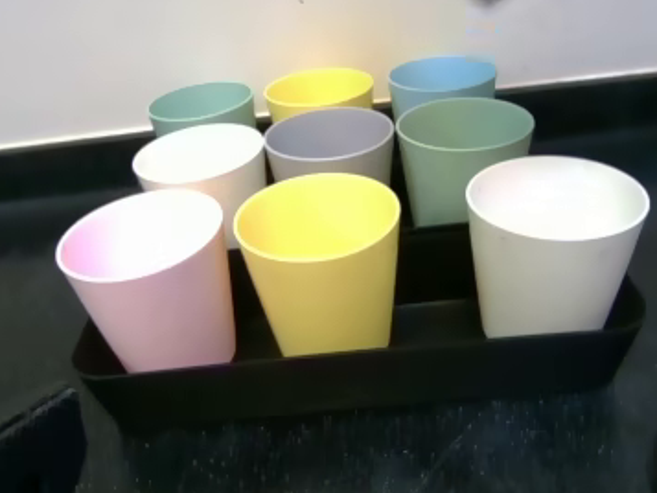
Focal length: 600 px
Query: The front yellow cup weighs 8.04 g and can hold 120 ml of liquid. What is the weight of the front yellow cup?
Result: 8.04 g
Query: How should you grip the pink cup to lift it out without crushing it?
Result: Gently, by its rim or sides
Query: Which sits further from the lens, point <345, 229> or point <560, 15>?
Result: point <560, 15>
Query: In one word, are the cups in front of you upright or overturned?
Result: Upright
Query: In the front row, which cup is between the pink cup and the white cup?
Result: The yellow cup is between the pink cup and the white cup.
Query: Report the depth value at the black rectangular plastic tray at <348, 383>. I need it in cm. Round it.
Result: 27 cm
